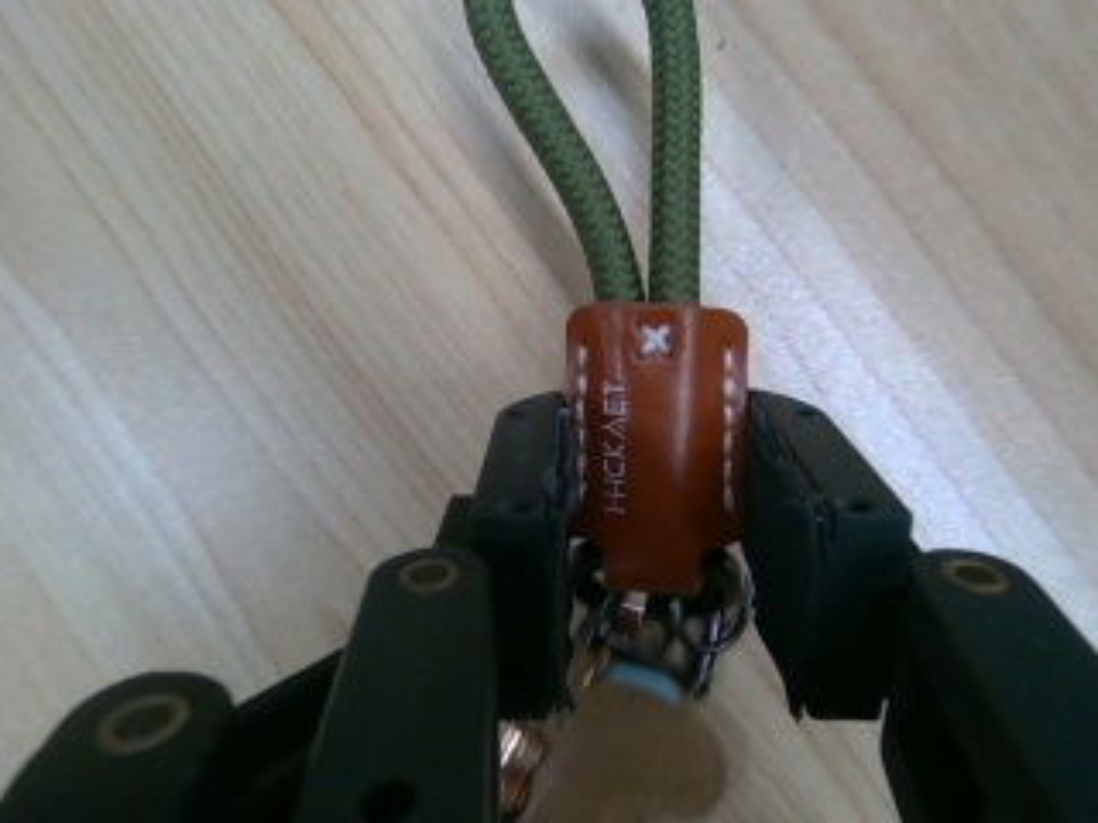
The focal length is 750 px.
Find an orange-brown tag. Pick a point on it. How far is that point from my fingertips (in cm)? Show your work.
Where the fingertips would meet: at (651, 454), depth ~ 11.2 cm
Orange-brown tag: at (657, 354), depth ~ 9.2 cm
Forward = object depth - fingertip depth = 9.2 - 11.2 = -2.0 cm
Right of the fingertips ~ -0.1 cm
Down from the fingertips ~ -1.3 cm
Total distance = sqrt(forward**2 + right**2 + down**2) = sqrt((-2.0)**2 + (-0.1)**2 + (-1.3)**2) = 2.4 cm
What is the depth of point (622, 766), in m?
0.12
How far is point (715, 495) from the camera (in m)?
0.10
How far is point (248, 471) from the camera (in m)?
0.13
